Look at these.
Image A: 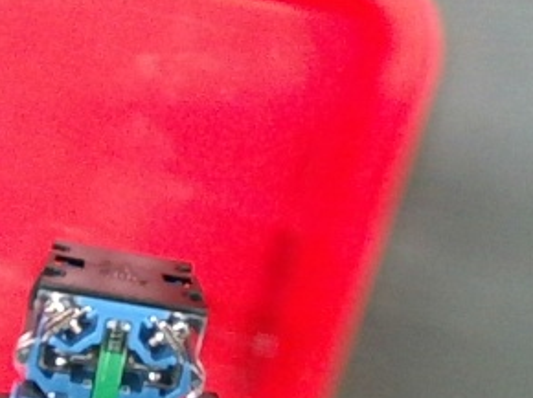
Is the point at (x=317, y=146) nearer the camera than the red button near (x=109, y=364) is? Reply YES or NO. NO.
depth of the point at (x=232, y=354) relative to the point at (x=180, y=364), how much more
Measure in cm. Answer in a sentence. The point at (x=232, y=354) sits 18.5 cm further back.
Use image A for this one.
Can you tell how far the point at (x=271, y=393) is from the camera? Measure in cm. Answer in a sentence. It's about 32.2 cm away.
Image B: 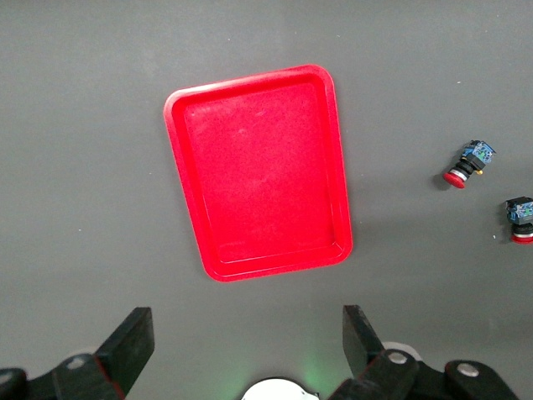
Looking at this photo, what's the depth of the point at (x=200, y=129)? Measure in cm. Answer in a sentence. The camera is 53.7 cm from the point at (x=200, y=129).
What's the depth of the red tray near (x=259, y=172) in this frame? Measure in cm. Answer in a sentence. The camera is 55.7 cm from the red tray near (x=259, y=172).
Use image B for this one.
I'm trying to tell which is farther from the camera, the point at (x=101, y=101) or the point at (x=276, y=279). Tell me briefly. the point at (x=276, y=279)
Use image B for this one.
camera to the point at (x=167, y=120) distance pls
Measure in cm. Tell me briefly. Depth: 50.7 cm.
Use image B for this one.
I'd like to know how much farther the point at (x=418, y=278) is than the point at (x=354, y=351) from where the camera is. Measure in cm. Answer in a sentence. That's about 48.5 cm.
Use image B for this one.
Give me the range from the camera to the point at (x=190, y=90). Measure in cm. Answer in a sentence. It's 50.0 cm away.
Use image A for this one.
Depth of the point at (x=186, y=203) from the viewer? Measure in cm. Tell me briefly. 30.1 cm.
